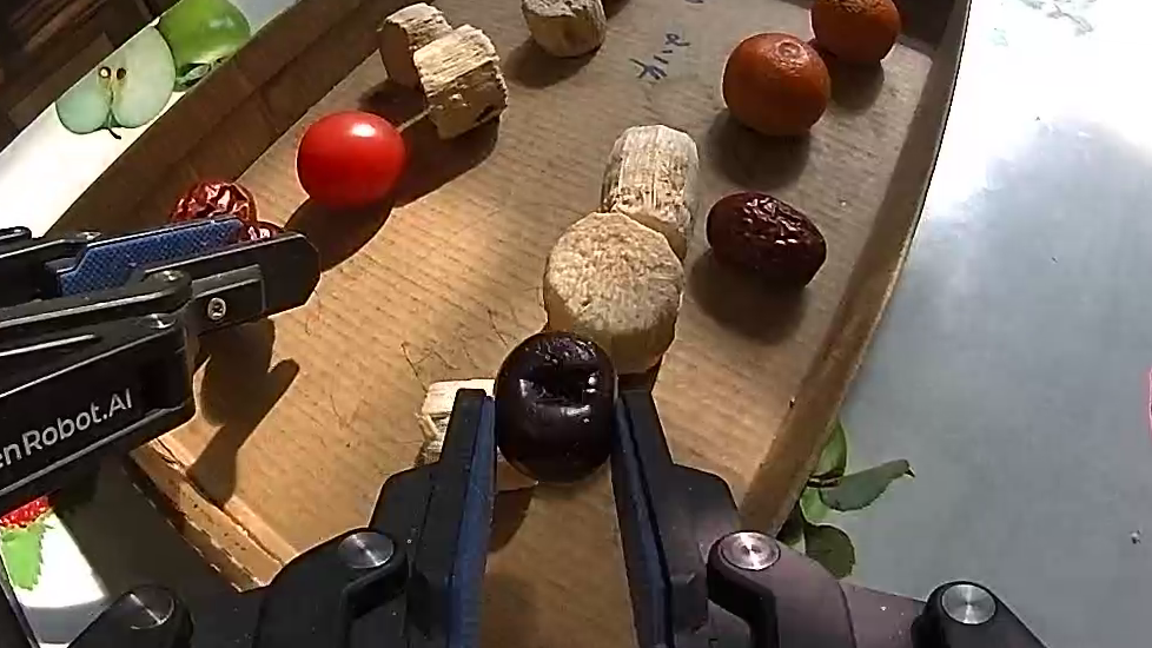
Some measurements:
Input: If the shallow cardboard tray at <309, 399> stays put, which way does the dark date at <754, 230> go to reach it, right or left?
Output: Left.
Input: right or left: where does the dark date at <754, 230> have to go to get to the cherry tomato at <349, 160>?
Output: Left.
Input: Suppose the fingers open to 0.85 inches. Is the cherry tomato at <349, 160> too wide to slip between them? Reply YES or NO.
Output: YES.
Input: Which vertical direction in the image is the shallow cardboard tray at <309, 399> from the dark date at <754, 230>? Answer up or down.
Output: Down.
Input: For moving the cherry tomato at <349, 160> to the shallow cardboard tray at <309, 399>, state the direction in the image: up or down.
Output: Down.
